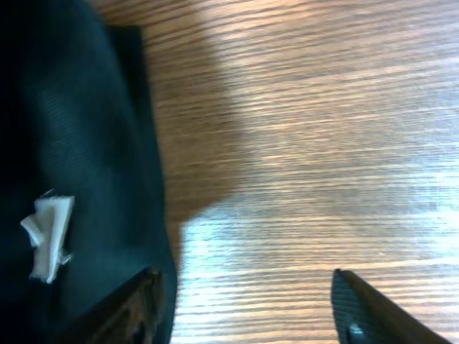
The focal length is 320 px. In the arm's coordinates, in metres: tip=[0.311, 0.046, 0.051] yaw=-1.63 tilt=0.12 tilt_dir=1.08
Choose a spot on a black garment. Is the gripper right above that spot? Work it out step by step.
Black garment: pixel (46, 119)
Going straight down, the gripper lands at: (262, 192)
Error right in the picture ≈ -0.095 m
Error up in the picture ≈ 0.036 m
Picture right, in the arm's axes = (cos(yaw), sin(yaw)) = (cos(-1.63), sin(-1.63)) = (-0.059, -0.998)
Picture up, in the arm's axes = (-sin(yaw), cos(yaw)) = (0.998, -0.059)
Move = error right × picture right + error up × picture up = -0.095 × (-0.059, -0.998) + 0.036 × (0.998, -0.059) = (0.042, 0.093) m
Target = tip + move = (0.311, 0.046) + (0.042, 0.093) = (0.353, 0.139) m
Distance to move = √(0.042² + 0.093²) = 0.102 m
Lined up (within 0.02 m)? 0.102 ≥ 0.02, so no
